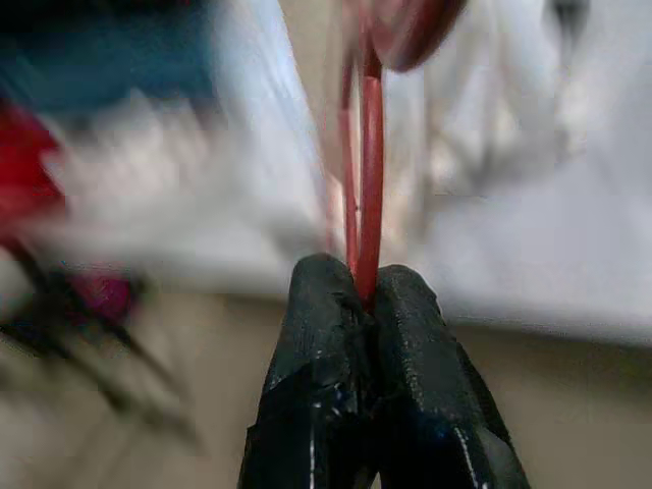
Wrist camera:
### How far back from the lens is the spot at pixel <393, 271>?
The camera is 87 millimetres from the spot at pixel <393, 271>.

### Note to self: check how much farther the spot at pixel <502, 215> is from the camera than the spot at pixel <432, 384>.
184 millimetres farther.

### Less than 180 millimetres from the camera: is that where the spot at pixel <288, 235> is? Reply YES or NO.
NO

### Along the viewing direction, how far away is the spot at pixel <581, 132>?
About 263 millimetres from the camera.

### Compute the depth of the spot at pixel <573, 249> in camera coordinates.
Depth: 212 millimetres.

